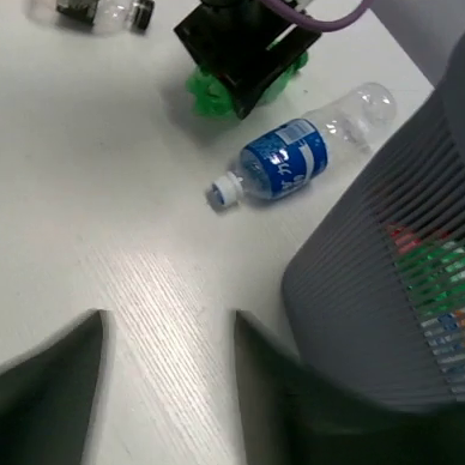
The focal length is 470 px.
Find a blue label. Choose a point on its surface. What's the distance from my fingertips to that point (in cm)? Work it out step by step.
Where the fingertips would meet: at (168, 322), depth: about 14.9 cm
Blue label: at (290, 154), depth: about 45.7 cm
Forward = object depth - fingertip depth = 45.7 - 14.9 = 30.8 cm
Right of the fingertips: about 10.6 cm
Down from the fingertips: about -12.9 cm
Straight-line distance = sqrt(forward^2 + right^2 + down^2) = sqrt(30.8^2 + 10.6^2 + (-12.9)^2) = 35.0 cm
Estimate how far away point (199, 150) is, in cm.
51.0
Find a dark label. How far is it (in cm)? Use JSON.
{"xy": [72, 5], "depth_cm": 50.4}
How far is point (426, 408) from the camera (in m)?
0.278
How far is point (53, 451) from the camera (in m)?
0.093
